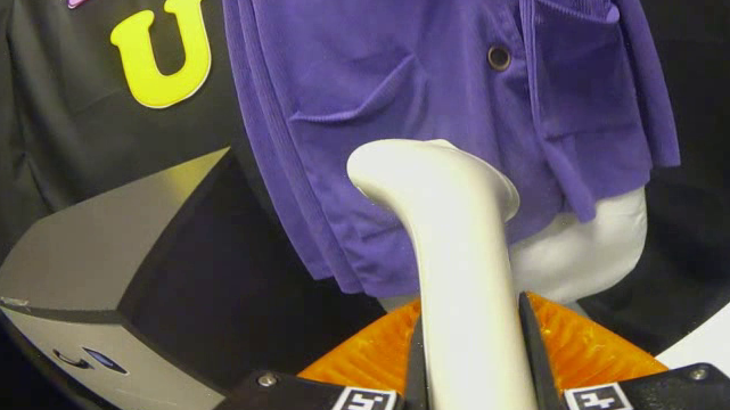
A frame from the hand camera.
Prompt: Where in the image can you see a purple button-up jacket? It may not be in the frame, in which case answer 'NOT_FOUND'.
Response: (x=411, y=44)

